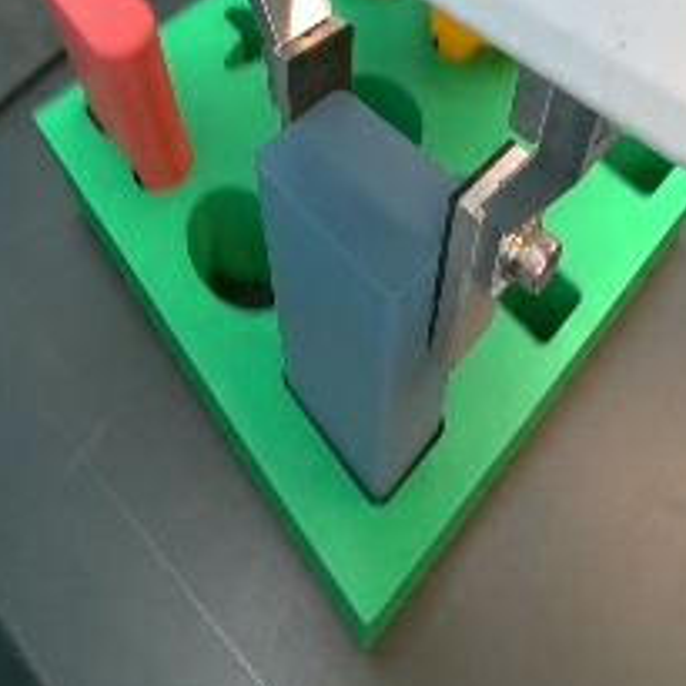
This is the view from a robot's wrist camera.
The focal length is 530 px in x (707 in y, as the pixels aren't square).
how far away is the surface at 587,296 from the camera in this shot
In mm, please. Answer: 200 millimetres
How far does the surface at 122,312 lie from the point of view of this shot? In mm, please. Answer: 264 millimetres
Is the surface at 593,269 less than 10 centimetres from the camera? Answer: Nope
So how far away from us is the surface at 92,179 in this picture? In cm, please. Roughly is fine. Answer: 23 centimetres
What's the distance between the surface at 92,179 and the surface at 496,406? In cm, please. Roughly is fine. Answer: 18 centimetres
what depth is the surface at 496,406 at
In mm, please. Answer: 182 millimetres
